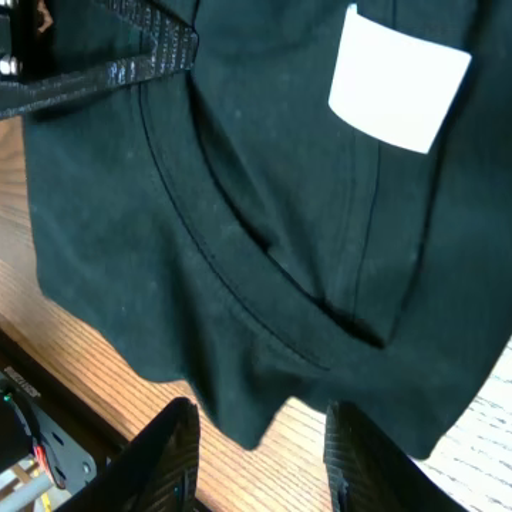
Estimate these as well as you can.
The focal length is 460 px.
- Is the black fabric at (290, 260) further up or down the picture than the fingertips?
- The black fabric at (290, 260) is further up in the picture.
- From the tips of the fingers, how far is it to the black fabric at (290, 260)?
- Right now, the black fabric at (290, 260) is 10.1 cm from the gripper tips.
